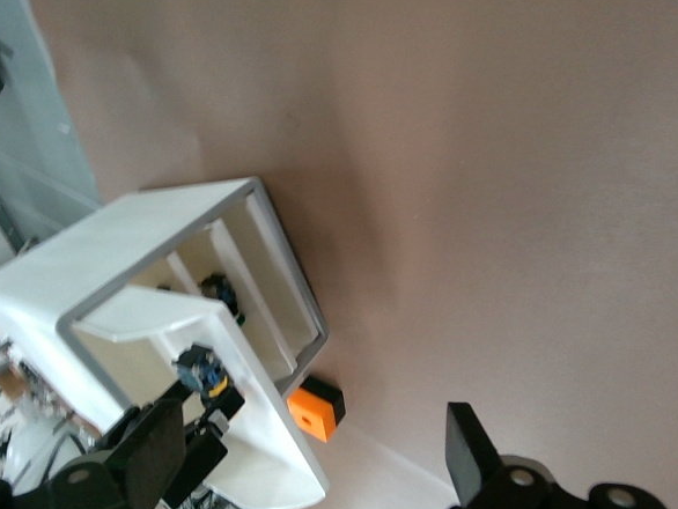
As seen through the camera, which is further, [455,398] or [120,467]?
[455,398]

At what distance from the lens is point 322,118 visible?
0.48m

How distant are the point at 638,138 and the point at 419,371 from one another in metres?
0.41

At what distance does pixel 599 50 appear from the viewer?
310 millimetres

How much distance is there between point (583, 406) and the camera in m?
0.49

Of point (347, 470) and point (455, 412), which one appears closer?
point (455, 412)

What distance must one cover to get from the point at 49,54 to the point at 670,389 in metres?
0.94

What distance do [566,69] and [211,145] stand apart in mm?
446

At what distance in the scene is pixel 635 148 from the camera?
330 mm

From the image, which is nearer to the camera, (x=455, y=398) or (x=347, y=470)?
(x=455, y=398)

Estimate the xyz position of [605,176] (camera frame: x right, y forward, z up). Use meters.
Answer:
(0.212, 0.352, 0.062)

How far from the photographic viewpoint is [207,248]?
58.4cm

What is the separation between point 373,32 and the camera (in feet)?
1.30

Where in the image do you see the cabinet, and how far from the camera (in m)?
(73, 281), 0.477 m

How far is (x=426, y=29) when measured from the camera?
14.53 inches

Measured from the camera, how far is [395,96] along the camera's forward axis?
1.373 ft

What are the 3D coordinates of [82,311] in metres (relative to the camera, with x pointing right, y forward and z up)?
(-0.242, 0.422, -0.054)

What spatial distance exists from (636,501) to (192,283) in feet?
1.61
